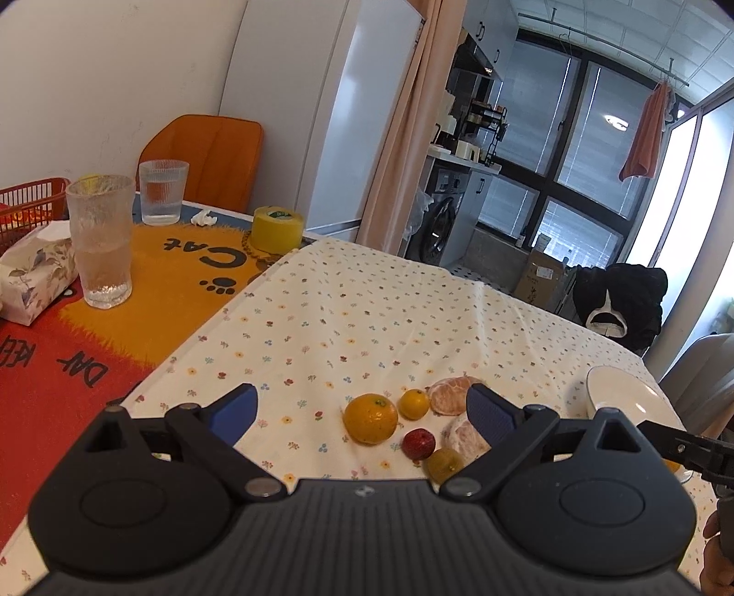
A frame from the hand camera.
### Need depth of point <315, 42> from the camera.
Roughly 0.77 metres.

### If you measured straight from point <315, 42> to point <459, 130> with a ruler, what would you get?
Roughly 2.09 metres.

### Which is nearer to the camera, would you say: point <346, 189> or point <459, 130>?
Point <346, 189>.

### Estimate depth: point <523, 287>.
Roughly 2.40 metres.

